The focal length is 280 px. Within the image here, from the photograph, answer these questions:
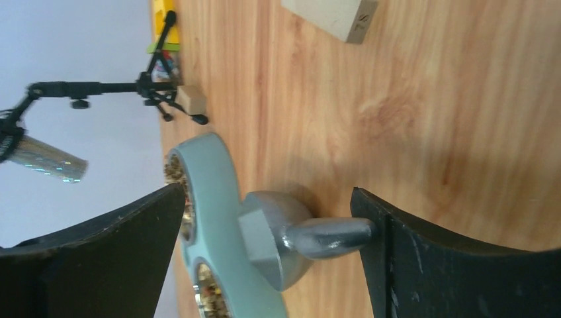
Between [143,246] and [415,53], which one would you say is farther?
[415,53]

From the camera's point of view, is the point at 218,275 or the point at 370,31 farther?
the point at 218,275

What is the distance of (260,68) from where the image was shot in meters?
0.270

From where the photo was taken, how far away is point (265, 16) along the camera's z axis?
25.0 cm

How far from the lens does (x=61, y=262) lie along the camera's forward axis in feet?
0.217

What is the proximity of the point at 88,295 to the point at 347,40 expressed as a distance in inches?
6.56

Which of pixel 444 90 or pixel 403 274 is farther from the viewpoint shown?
pixel 444 90

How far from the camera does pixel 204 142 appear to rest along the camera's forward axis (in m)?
0.366

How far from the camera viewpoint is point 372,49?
167 millimetres

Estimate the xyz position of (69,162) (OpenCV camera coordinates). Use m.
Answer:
(-0.303, 0.008, 0.409)

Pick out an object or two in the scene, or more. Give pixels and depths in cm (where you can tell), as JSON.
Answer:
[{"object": "teal double feeder", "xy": [212, 199], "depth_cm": 33.5}, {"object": "wooden block", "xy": [331, 13], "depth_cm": 17.1}, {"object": "grey scoop", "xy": [298, 238]}]

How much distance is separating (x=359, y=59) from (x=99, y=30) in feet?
1.893

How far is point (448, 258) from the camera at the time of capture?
0.207ft

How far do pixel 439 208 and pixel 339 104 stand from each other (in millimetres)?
90

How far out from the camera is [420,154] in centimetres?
15.2

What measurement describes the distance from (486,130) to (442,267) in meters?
0.089

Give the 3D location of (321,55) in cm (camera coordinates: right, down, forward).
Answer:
(3.1, -7.2, 20.1)

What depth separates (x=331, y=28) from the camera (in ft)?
0.566
